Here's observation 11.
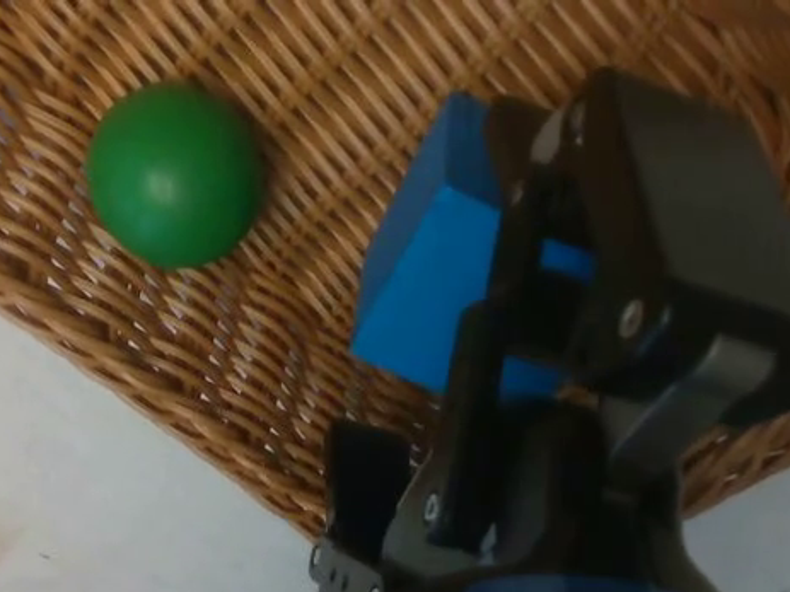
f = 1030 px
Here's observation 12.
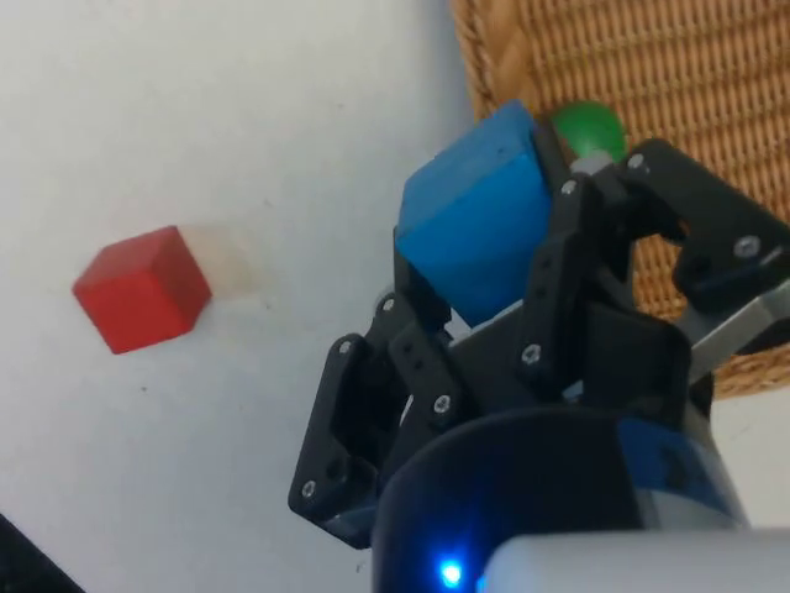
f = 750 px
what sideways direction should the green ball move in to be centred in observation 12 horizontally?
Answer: Left.
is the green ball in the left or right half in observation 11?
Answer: Left.
